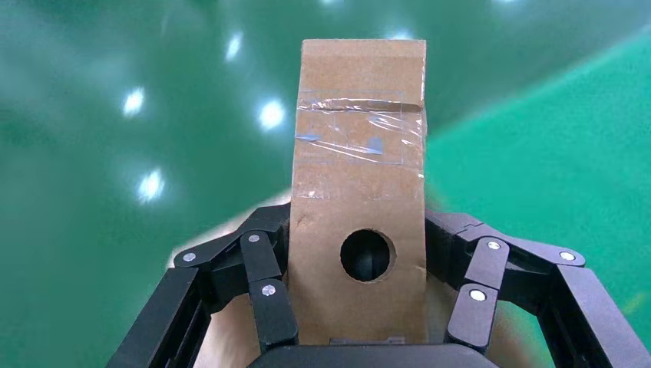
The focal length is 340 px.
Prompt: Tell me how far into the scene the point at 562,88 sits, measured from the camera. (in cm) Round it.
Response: 59 cm.

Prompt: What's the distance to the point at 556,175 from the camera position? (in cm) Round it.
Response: 54 cm.

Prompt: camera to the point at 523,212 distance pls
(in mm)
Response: 532 mm.

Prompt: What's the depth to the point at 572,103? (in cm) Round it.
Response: 58 cm.

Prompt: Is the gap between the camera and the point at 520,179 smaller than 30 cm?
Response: No.

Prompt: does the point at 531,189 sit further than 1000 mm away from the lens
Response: No.

